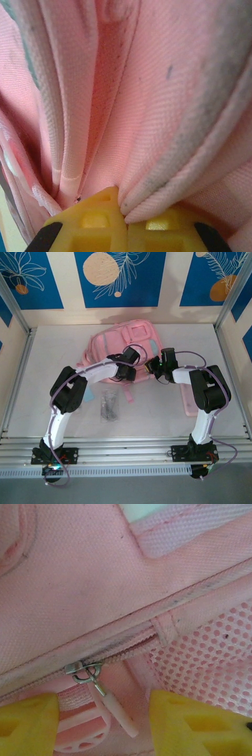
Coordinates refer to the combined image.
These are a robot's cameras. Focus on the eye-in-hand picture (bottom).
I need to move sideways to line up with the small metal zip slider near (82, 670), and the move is 0.008 m to the left.
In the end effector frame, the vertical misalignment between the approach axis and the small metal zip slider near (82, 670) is 0.020 m up.
